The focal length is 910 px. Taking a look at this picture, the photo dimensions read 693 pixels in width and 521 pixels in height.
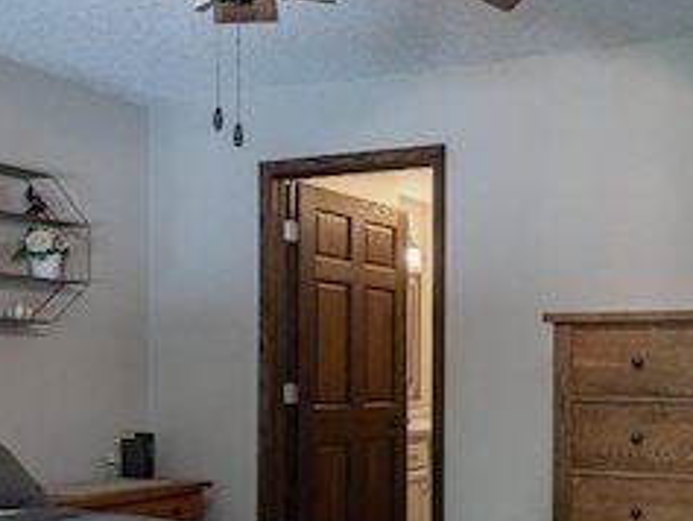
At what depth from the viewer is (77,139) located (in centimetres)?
447

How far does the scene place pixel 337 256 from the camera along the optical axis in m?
4.60

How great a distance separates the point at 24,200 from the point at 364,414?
1.72m

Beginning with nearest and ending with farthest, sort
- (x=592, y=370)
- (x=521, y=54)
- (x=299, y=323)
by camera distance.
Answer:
1. (x=592, y=370)
2. (x=521, y=54)
3. (x=299, y=323)

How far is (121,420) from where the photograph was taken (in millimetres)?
4519

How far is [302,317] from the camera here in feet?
14.3

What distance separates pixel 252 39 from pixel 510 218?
118 centimetres

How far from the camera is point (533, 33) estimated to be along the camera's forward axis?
3.44 m

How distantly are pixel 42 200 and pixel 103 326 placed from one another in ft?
1.97

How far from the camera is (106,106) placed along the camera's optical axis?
15.1 ft

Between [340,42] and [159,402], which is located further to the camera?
[159,402]

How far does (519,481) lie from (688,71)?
1.70m

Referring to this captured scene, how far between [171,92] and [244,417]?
149cm

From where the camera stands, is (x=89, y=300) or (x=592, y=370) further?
(x=89, y=300)

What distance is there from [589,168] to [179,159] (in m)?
2.04

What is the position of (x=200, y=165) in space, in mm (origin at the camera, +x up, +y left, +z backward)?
(415, 623, -4617)

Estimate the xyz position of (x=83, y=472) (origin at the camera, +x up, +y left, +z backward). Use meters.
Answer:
(-0.95, 1.10, -4.32)

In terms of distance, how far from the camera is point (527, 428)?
3506mm

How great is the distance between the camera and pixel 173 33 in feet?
12.4

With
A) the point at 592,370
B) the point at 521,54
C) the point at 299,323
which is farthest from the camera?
the point at 299,323

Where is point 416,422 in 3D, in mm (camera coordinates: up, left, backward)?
(-936, -407, -5268)

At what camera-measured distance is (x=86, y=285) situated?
442cm
